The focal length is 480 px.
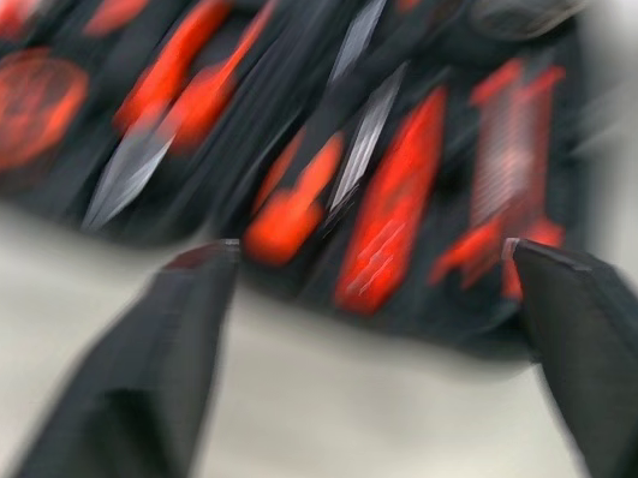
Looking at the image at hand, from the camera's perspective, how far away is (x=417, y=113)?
8.62 inches

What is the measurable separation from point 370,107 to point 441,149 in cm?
4.0

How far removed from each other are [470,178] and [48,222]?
6.65 inches

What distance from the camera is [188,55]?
0.221 m

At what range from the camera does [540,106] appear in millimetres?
220

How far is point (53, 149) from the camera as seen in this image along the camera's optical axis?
0.196 meters

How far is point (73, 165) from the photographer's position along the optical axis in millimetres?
192

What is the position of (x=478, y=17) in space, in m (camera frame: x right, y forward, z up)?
(0.089, 0.258, 0.123)

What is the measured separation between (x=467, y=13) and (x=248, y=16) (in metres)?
0.121

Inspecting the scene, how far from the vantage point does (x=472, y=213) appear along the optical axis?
0.191 m

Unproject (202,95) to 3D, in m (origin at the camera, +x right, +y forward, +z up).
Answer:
(-0.051, 0.211, 0.064)

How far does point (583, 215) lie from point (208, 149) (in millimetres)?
155

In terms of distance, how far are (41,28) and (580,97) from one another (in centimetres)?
26.5

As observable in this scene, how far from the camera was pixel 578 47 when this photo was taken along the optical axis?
0.242m

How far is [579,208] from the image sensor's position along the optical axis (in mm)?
186

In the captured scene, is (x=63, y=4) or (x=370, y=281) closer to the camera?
(x=370, y=281)

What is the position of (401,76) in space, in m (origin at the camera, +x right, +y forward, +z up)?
(0.041, 0.234, 0.081)

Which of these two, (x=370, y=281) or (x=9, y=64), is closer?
(x=370, y=281)

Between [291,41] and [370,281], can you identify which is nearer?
[370,281]

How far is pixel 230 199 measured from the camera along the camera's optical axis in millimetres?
191

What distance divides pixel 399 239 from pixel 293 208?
1.69 inches
